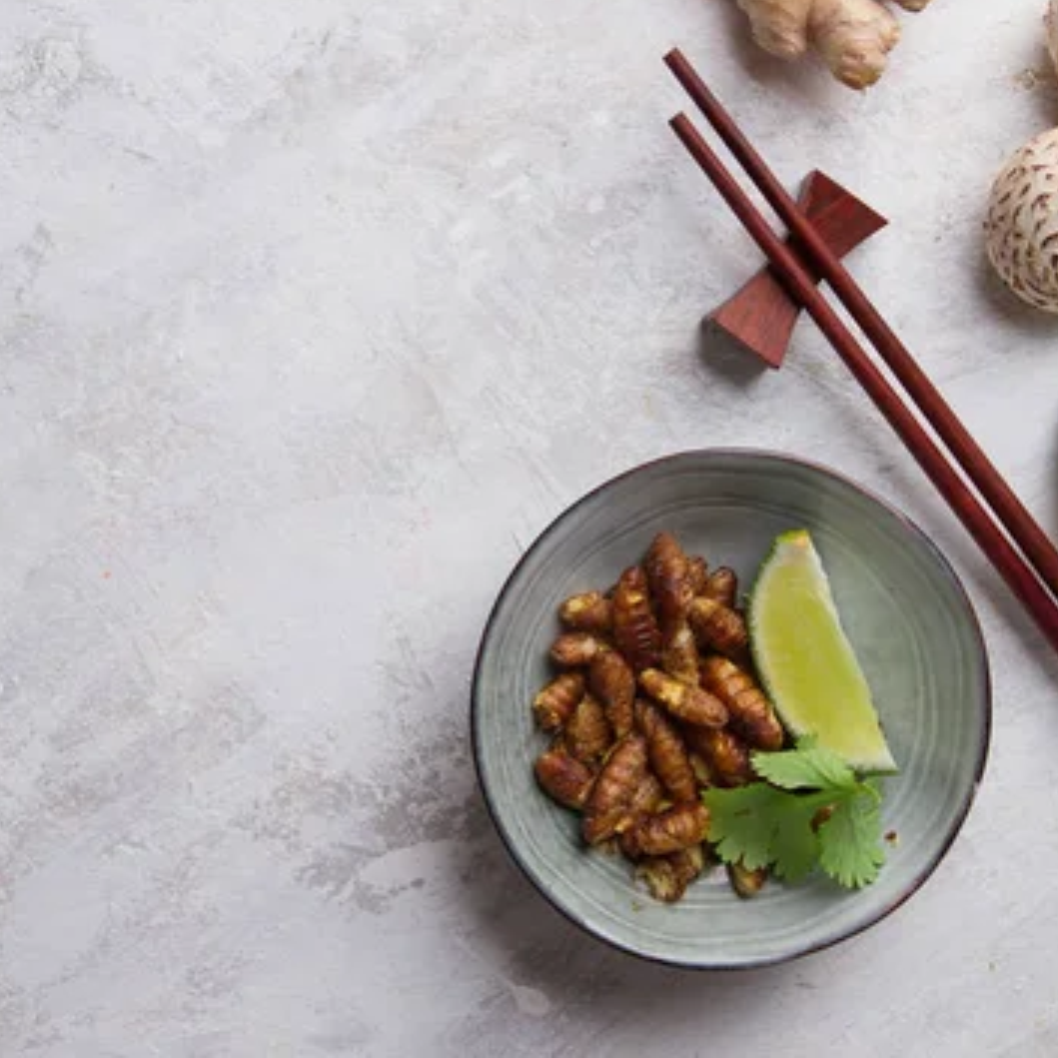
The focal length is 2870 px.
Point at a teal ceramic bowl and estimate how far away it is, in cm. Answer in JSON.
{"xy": [879, 624], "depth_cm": 62.8}
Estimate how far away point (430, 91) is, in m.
0.641
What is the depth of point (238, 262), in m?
0.637
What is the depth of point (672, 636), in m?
0.619
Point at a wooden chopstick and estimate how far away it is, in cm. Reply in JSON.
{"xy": [1008, 508], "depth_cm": 62.6}
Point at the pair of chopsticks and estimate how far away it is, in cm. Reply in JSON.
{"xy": [1008, 529], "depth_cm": 62.8}
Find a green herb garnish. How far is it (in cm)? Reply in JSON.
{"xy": [801, 819], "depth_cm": 60.8}
